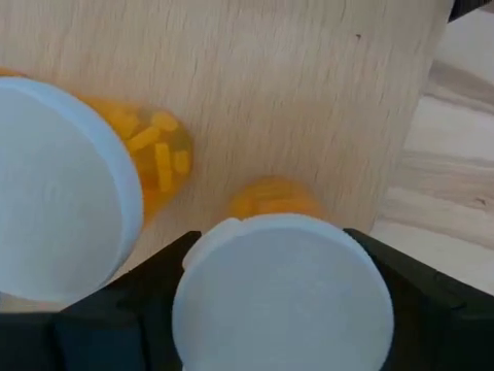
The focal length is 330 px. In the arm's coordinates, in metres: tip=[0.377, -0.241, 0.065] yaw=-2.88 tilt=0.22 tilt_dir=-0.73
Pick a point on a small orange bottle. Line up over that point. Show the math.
Small orange bottle: at (283, 299)
Where the gripper would land: (272, 244)
Offset right in the image ≈ 0.004 m
Offset up in the image ≈ 0.007 m (measured in the arm's xy plane; from this camera angle, the point appears below the landing spot)
Image right, in the arm's axes = (cos(yaw), sin(yaw)) = (cos(-2.88), sin(-2.88)) = (-0.966, -0.259)
Image up, in the arm's axes = (-sin(yaw), cos(yaw)) = (0.259, -0.966)
Move = offset right × image right + offset up × image up = 0.004 × (-0.966, -0.259) + 0.007 × (0.259, -0.966) = (-0.002, -0.008) m
Goal = tip + move = (0.377, -0.241) + (-0.002, -0.008) = (0.375, -0.249) m
Distance to move = √((-0.002)² + (-0.008)²) = 0.008 m
Lined up before the move (within 0.02 m)? 0.008 < 0.02, so yes
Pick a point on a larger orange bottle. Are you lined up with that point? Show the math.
Larger orange bottle: at (21, 186)
Where the gripper would land: (272, 244)
Offset right in the image ≈ -0.040 m
Offset up in the image ≈ 0.027 m
Image right, in the arm's axes = (cos(yaw), sin(yaw)) = (cos(-2.88), sin(-2.88)) = (-0.966, -0.259)
Image up, in the arm's axes = (-sin(yaw), cos(yaw)) = (0.259, -0.966)
Move = offset right × image right + offset up × image up = -0.040 × (-0.966, -0.259) + 0.027 × (0.259, -0.966) = (0.046, -0.016) m
Goal = tip + move = (0.377, -0.241) + (0.046, -0.016) = (0.423, -0.257) m
Distance to move = √(0.046² + (-0.016)²) = 0.049 m
Lined up (within 0.02 m)? 0.049 ≥ 0.02, so no
